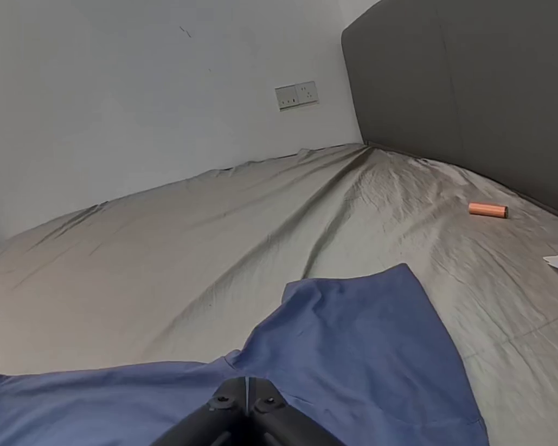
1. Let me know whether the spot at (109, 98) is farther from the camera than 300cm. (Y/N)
N.
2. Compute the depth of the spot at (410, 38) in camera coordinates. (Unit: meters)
The spot at (410, 38) sits about 0.679m away.
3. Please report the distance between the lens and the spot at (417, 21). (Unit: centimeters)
About 61.4cm.
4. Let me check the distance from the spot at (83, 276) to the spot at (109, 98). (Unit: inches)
They're about 37.8in apart.
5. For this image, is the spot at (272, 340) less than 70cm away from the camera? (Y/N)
Y.
